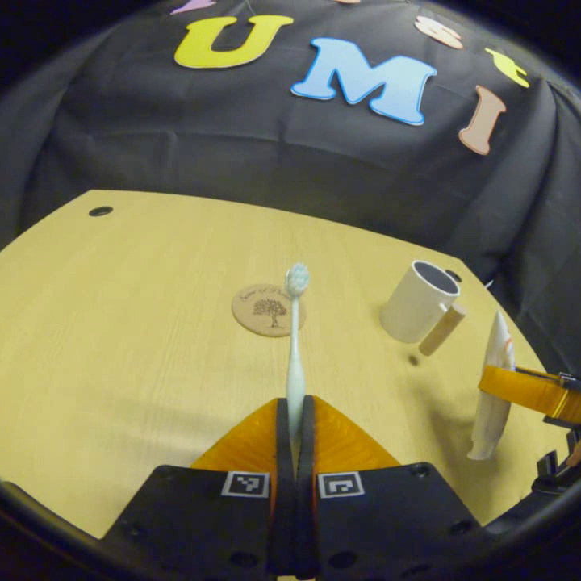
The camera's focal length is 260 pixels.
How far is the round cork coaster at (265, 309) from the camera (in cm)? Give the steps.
True size: about 7.8 cm
Opposite edges: (232, 310), (290, 310)
Apparent size = 290 - 232 = 58 px
Depth = focal length * true size / apparent size = 260 * 7.8 / 58 = 35.0 cm
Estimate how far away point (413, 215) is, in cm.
74.5
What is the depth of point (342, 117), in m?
0.54
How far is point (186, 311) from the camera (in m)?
0.30
